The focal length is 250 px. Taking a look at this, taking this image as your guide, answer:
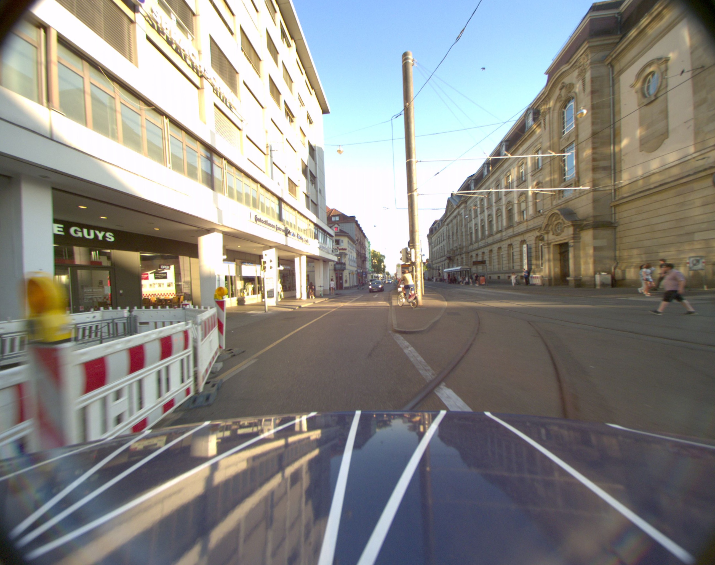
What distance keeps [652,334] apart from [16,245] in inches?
575

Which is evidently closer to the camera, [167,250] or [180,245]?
[167,250]

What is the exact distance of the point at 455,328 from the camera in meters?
7.77

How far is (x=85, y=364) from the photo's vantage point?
19.2 ft

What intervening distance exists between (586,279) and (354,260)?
40636mm

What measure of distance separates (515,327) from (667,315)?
5.25m

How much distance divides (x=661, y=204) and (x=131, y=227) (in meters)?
28.4

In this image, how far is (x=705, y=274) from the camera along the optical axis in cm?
1334

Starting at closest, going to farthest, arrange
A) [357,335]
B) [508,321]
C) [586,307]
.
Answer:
[357,335] → [508,321] → [586,307]

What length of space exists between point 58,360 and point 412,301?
11.3 meters

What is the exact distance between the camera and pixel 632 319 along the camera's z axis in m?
7.76

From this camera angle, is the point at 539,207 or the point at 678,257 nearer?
the point at 678,257

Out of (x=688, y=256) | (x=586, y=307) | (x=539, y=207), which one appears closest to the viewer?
(x=586, y=307)

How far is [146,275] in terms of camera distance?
1545 cm

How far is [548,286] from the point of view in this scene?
21.3 metres

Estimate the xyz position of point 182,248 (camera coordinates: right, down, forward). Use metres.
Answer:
(-9.84, -2.07, 14.01)

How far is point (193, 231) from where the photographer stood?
11.2 metres

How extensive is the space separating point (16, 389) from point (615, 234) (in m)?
27.7

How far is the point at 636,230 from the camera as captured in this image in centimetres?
1725

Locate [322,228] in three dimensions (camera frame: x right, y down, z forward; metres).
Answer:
(-3.88, -6.16, 26.99)

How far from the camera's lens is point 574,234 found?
20.3m

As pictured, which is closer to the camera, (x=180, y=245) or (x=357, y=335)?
(x=357, y=335)

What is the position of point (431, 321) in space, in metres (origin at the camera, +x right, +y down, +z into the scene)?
(2.55, 1.28, 8.89)
